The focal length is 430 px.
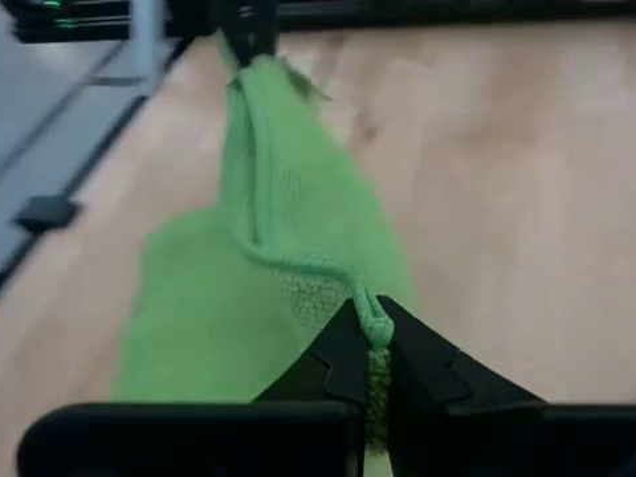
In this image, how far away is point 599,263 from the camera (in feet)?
0.786

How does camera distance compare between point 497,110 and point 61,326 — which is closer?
point 61,326

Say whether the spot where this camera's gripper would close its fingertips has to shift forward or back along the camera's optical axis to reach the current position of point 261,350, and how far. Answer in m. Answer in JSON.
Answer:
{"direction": "forward", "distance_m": 0.126}

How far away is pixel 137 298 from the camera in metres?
0.287

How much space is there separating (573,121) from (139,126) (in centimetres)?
37.1

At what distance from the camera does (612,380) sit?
0.203m

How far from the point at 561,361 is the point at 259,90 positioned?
0.194 metres

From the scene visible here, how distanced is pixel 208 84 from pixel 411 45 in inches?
7.94

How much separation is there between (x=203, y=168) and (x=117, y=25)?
299 mm

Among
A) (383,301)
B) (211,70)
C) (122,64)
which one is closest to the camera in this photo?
(383,301)

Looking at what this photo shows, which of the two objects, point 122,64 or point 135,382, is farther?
point 122,64

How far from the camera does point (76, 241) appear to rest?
0.333 m

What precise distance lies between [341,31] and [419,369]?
44.2 cm

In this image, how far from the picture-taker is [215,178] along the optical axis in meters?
0.345

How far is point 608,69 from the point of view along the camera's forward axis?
0.332 meters

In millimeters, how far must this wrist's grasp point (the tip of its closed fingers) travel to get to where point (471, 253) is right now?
172

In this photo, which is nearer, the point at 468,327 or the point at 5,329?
the point at 468,327

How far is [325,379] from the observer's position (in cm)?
6.4

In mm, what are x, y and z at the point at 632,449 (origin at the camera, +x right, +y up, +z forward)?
(26, -18, 35)

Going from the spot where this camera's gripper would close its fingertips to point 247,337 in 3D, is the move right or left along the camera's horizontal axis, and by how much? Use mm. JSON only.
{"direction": "left", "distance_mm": 52}

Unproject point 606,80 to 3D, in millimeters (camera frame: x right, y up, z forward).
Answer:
(222, 122, 325)

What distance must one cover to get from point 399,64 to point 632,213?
229 mm

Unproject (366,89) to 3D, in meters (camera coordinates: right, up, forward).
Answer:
(0.043, 0.131, 0.376)

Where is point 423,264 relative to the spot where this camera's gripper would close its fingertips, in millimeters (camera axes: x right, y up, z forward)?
(53, 4, 153)

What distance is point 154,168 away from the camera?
368mm

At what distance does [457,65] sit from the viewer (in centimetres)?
37.1

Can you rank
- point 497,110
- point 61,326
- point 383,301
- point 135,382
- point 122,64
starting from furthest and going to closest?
point 122,64, point 497,110, point 61,326, point 135,382, point 383,301
